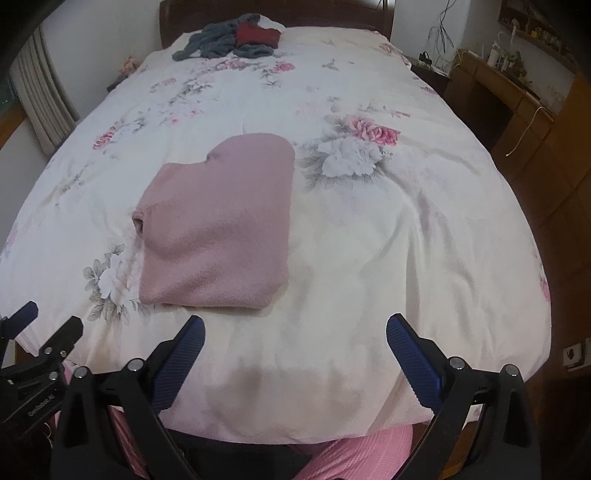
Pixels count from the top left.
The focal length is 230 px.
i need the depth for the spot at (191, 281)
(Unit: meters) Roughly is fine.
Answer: 0.26m
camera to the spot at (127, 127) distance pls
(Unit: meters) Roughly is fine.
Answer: 0.52m
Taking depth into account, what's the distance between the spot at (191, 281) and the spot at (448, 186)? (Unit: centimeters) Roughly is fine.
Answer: 50cm
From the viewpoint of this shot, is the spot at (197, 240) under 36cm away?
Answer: yes
